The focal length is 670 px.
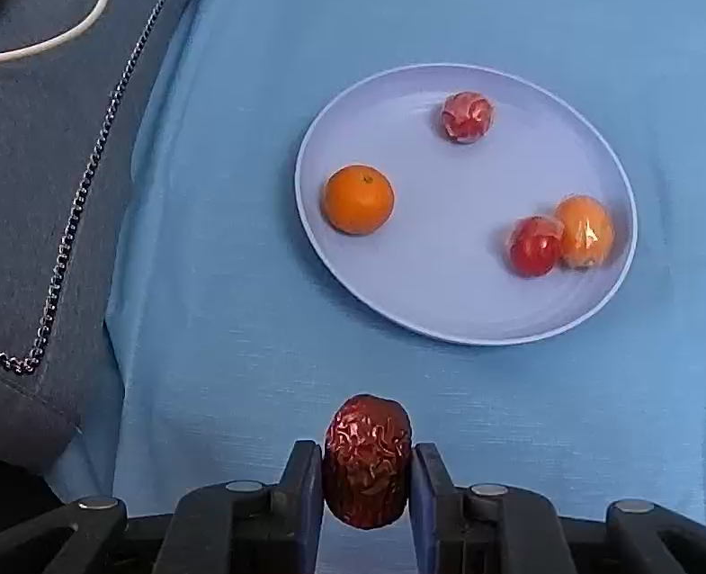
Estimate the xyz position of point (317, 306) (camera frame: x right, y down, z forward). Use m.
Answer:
(-0.019, 0.010, 0.358)

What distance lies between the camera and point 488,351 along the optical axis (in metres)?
0.350

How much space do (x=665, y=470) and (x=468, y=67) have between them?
280mm

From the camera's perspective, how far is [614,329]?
360 millimetres

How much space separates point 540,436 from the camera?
329 millimetres

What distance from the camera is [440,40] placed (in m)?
0.475

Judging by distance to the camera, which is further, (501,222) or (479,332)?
(501,222)

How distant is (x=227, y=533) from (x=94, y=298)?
0.267 meters

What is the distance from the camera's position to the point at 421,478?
0.404 feet

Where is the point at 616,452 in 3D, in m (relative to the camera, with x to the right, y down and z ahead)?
(0.138, 0.086, 0.325)

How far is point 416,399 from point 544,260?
0.347 ft

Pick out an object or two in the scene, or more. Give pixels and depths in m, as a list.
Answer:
- red fruit (467,117): 0.402 m
- pale blue plate (388,290): 0.363 m
- wrinkled dark red date (368,461): 0.135 m

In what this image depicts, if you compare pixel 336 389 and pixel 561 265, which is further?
pixel 561 265

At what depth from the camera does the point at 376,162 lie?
0.404 meters

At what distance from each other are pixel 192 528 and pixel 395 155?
343 mm

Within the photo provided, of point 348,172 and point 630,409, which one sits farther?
point 348,172

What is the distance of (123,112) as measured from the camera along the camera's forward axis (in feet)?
1.247

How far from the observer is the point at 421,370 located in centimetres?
34.4
